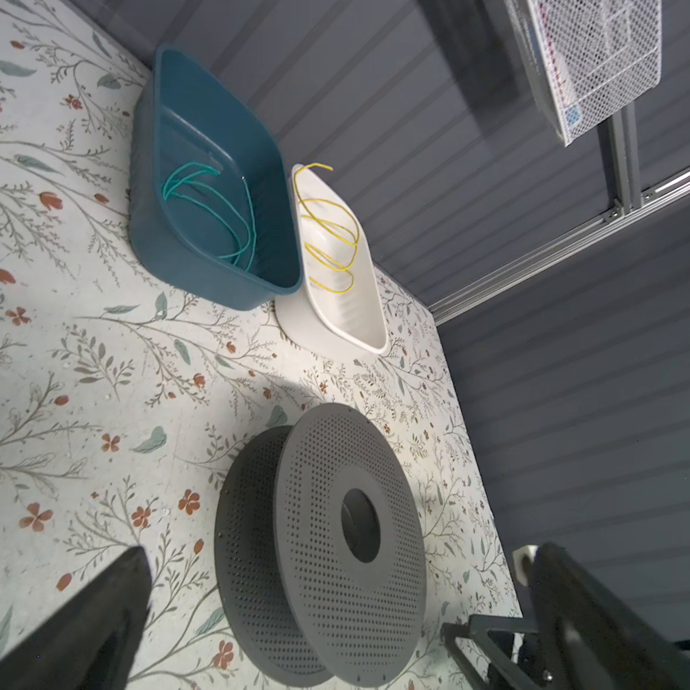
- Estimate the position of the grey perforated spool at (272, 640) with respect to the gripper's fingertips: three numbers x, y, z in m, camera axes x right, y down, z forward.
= (-0.050, 0.155, 0.196)
